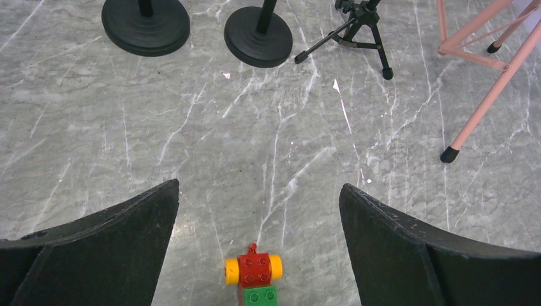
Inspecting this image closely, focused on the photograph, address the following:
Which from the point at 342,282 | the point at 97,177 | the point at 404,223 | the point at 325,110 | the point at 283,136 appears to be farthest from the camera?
the point at 325,110

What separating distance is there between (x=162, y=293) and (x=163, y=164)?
142mm

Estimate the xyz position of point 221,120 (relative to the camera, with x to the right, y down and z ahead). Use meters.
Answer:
(-0.066, -0.047, 0.374)

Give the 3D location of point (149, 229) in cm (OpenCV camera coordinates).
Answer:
(-5.0, 3.1, 11.3)

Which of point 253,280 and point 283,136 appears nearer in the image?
point 253,280

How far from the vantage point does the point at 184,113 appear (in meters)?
0.362

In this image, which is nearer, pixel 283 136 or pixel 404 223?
pixel 404 223

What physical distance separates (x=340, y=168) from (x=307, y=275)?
0.153 metres

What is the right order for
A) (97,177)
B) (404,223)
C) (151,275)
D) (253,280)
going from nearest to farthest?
(404,223) → (151,275) → (253,280) → (97,177)

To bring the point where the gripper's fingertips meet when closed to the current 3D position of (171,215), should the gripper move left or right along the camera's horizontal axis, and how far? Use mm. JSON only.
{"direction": "left", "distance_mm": 43}

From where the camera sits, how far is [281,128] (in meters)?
0.395

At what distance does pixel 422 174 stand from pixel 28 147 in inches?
20.82

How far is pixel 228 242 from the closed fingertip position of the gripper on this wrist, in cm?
19.8

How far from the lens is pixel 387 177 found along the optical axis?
416 mm

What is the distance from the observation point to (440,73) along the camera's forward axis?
0.536 m

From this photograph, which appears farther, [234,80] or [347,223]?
[234,80]

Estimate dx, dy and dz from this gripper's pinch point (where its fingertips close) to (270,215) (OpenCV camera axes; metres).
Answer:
(0.007, 0.059, 0.197)

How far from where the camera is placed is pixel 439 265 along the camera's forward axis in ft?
0.204

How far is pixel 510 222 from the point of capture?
0.452 meters

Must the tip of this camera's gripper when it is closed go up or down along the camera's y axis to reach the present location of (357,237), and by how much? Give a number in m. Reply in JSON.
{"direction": "down", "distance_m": 0.018}

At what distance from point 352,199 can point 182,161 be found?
25.9 centimetres

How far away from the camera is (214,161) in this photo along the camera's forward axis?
0.352 meters

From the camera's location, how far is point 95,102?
336 mm

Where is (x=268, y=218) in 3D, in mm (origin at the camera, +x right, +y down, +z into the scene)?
(-2, 80, 345)

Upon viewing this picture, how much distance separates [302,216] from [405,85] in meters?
0.322

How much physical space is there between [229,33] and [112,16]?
0.156m

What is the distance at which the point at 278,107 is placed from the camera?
15.98 inches
